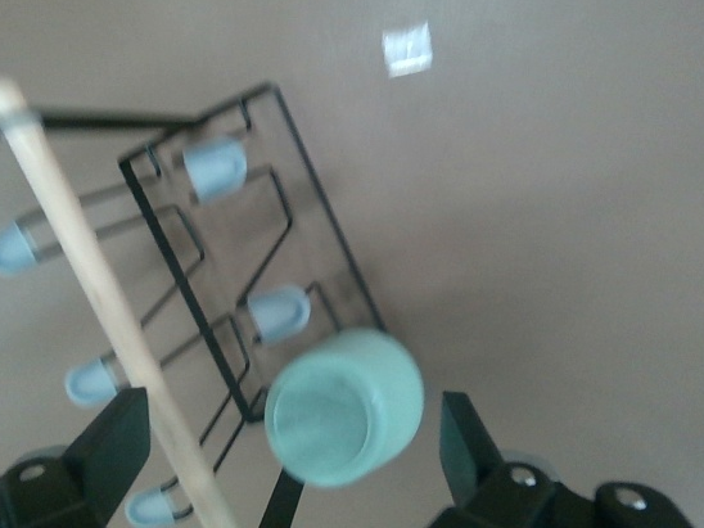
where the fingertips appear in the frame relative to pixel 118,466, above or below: above
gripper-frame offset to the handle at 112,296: 7.2 centimetres to the left / 2.8 centimetres up / 2.8 centimetres forward
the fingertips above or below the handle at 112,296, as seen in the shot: below
